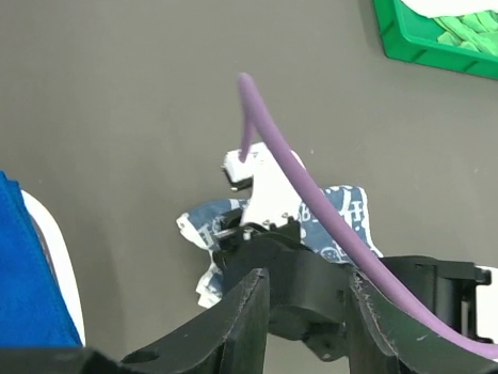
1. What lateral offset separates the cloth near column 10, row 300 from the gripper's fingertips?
Left: 22.3 centimeters
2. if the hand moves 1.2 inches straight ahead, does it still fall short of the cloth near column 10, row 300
Yep
